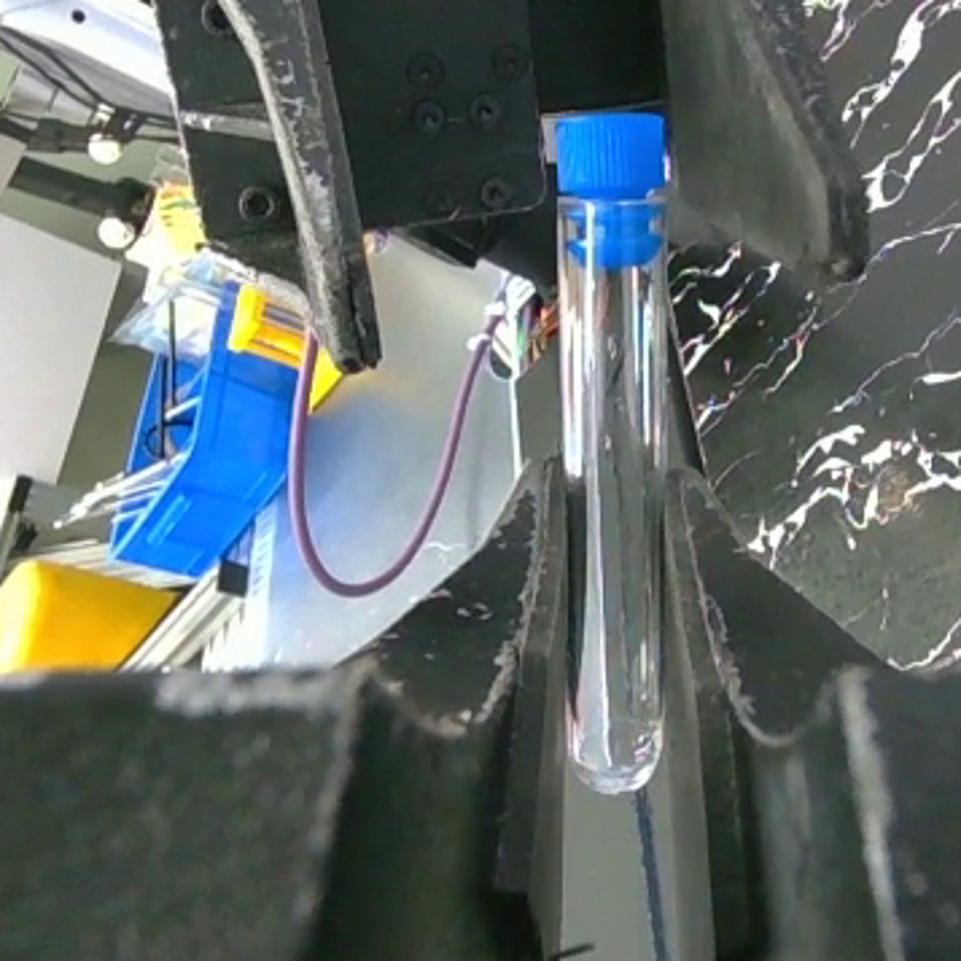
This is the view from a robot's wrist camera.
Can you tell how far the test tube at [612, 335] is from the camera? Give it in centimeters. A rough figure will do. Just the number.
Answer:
12
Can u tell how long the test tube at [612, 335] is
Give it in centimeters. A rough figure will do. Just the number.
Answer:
8
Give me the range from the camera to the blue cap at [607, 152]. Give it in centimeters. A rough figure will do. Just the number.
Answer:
12
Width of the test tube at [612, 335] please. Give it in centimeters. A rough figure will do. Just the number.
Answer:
1
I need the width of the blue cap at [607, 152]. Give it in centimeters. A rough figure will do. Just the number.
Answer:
1
